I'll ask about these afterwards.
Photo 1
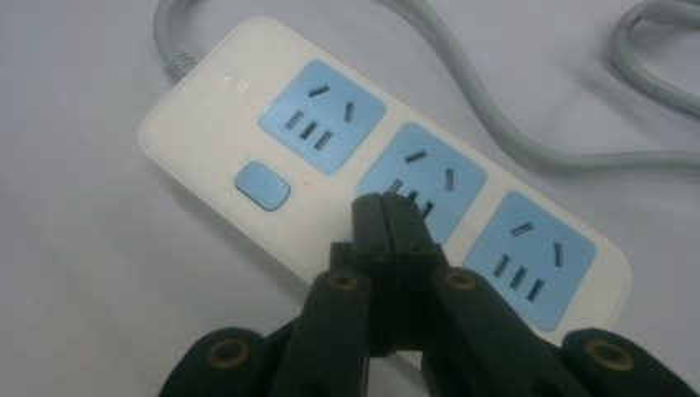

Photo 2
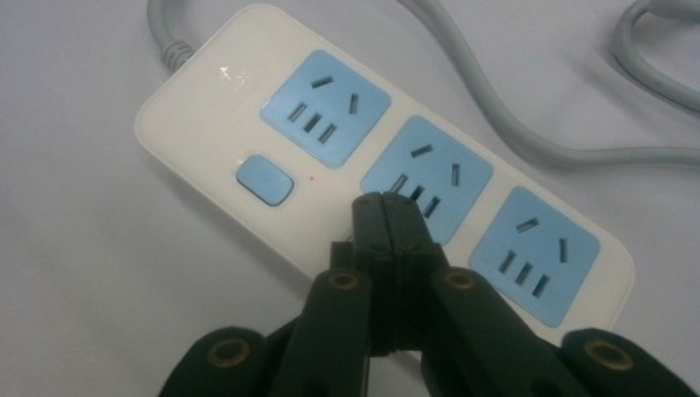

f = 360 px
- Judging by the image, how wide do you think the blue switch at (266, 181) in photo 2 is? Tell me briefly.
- My estimate is 0.011 m.
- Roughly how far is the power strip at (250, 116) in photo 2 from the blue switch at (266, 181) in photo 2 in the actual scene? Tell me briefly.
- Roughly 0.024 m in a straight line.
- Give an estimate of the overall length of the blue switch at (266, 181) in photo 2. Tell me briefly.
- Roughly 0.018 m.
